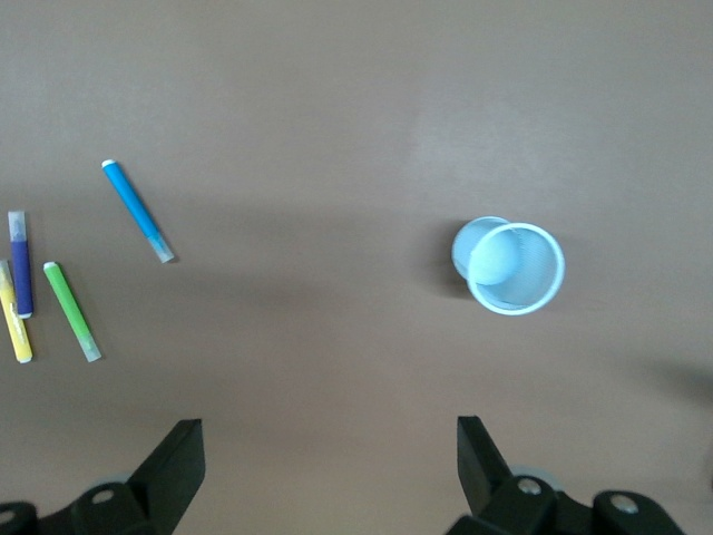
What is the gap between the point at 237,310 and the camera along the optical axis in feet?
1.731

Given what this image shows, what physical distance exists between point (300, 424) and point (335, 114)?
1.254 ft

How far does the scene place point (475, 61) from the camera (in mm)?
460

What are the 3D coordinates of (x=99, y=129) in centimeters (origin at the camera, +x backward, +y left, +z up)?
(-49.2, 29.9, 16.1)

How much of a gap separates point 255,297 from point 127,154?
222 millimetres

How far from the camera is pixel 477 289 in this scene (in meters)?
0.413

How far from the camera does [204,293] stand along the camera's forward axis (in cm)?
52.5

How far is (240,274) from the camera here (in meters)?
0.519

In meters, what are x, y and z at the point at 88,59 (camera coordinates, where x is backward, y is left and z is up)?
(-0.478, 0.303, 0.235)

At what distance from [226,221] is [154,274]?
0.115 meters

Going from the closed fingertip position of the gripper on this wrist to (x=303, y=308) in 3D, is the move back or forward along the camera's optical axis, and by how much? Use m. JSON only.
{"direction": "forward", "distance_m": 0.359}

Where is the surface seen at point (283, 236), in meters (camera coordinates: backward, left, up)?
(-0.507, 0.089, 0.038)

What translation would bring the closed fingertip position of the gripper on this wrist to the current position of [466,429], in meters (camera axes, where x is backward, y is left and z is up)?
(0.022, -0.046, 0.007)

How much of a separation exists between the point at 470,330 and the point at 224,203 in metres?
0.328

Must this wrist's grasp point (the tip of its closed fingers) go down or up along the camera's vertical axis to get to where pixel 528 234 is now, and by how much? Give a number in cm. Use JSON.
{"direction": "up", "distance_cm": 9.5}

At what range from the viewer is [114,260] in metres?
0.522

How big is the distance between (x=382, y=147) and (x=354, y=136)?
0.033m

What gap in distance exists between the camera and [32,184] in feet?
1.668

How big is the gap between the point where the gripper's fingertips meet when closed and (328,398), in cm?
39.6

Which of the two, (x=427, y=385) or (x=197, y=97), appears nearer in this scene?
(x=197, y=97)

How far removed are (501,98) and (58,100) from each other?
499mm

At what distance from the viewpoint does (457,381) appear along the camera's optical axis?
20.98 inches

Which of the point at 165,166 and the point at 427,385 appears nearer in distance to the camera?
the point at 165,166

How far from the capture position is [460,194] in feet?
1.602
